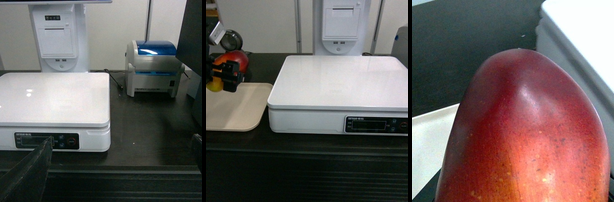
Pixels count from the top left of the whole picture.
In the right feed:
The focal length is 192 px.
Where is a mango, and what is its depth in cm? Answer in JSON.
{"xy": [528, 151], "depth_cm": 5.8}
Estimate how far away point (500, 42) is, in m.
0.343
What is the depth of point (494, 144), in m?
0.060
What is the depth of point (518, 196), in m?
0.056
